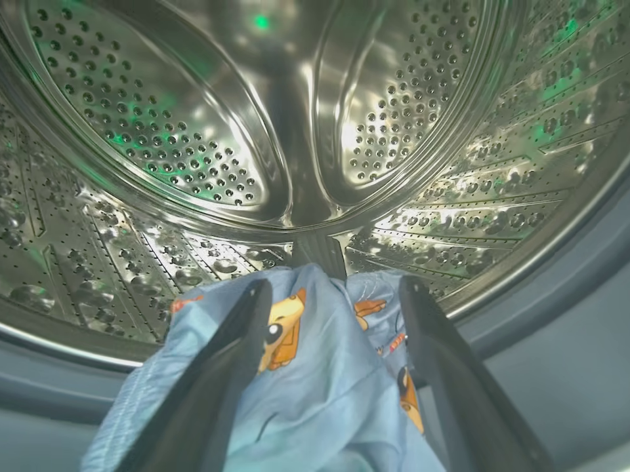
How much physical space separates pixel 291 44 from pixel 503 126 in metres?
0.233

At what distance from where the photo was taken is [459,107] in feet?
1.193

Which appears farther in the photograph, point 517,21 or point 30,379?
point 517,21

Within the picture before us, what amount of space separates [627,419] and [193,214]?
416 millimetres

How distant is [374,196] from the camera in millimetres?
414

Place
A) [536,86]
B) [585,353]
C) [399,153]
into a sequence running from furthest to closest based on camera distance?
1. [399,153]
2. [536,86]
3. [585,353]

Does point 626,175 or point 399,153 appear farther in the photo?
point 399,153

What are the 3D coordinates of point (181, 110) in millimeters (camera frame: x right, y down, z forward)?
(-145, -137, 356)

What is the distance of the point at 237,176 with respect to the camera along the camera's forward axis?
402 millimetres

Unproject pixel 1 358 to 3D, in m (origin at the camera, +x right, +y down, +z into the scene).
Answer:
(-0.124, 0.049, 0.131)

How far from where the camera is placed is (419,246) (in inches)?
13.72

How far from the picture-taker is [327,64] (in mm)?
319

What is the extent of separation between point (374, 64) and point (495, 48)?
13.5cm

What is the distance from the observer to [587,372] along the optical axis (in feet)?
0.367

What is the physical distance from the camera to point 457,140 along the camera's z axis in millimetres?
372

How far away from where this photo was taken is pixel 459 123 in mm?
369

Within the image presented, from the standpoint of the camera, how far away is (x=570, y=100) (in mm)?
256

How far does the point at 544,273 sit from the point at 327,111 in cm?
27.4

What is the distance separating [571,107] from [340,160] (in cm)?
23.7

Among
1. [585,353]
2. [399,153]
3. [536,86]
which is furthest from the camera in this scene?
[399,153]

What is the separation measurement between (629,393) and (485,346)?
58mm

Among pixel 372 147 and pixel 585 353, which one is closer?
pixel 585 353

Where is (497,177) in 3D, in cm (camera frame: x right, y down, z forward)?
(19.0, -6.1, 31.6)
